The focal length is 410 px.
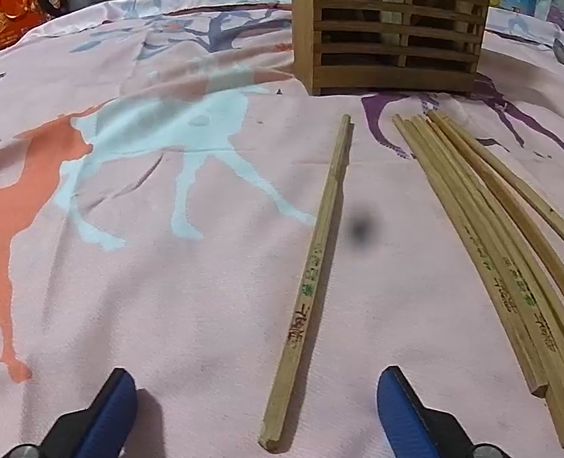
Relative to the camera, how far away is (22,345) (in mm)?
122

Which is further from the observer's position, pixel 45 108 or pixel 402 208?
pixel 45 108

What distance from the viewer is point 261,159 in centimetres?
21.4

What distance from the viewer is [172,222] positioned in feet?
0.57

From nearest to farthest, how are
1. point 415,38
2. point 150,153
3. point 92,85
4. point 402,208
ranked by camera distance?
point 402,208, point 150,153, point 415,38, point 92,85

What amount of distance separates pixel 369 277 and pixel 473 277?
0.148 ft

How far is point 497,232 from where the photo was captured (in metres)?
0.17

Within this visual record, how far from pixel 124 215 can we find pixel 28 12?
199.6cm

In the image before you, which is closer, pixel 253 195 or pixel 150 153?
pixel 253 195

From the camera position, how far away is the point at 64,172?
20.5 cm

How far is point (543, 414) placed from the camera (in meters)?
0.11

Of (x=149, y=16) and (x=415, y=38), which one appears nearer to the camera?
(x=415, y=38)

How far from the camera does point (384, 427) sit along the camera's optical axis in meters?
0.10

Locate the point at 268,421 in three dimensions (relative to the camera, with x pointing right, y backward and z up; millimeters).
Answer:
(-3, -106, -54)

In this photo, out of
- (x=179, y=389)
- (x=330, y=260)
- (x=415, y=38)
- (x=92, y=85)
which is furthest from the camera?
(x=92, y=85)

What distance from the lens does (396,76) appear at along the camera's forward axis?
283 mm

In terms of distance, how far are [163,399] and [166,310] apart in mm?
35

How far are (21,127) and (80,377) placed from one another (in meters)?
0.23

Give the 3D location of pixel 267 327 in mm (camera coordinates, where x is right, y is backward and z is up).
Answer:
(-5, -134, -33)

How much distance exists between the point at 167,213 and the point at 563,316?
0.18 m

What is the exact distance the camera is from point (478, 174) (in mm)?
213

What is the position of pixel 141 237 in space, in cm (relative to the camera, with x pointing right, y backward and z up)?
(-5.9, -16.6, -0.3)
